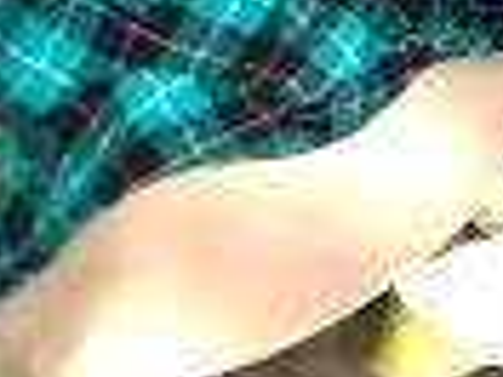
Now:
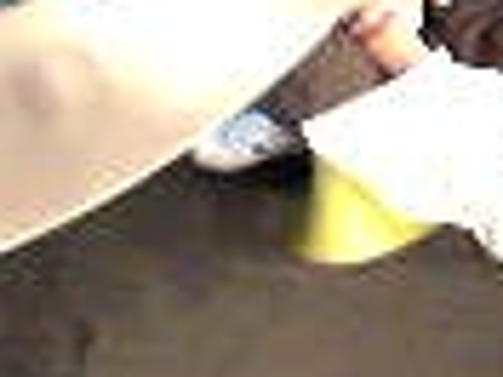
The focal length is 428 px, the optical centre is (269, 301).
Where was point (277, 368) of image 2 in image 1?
out of view
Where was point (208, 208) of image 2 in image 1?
hidden
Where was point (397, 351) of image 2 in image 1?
out of view
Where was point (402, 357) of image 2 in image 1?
out of view
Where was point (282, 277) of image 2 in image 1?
out of view
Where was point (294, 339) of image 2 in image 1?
out of view
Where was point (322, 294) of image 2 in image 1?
out of view
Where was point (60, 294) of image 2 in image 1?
hidden
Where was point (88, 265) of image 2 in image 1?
hidden
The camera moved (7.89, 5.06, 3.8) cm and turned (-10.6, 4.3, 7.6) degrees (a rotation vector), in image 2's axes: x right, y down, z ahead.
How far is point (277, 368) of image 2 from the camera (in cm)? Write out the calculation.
In image 1: out of view, so can't triangulate
Depth by eye ~ 141.0 cm
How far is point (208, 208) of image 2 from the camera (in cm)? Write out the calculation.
In image 1: hidden, so can't triangulate
Depth by eye ~ 109.2 cm
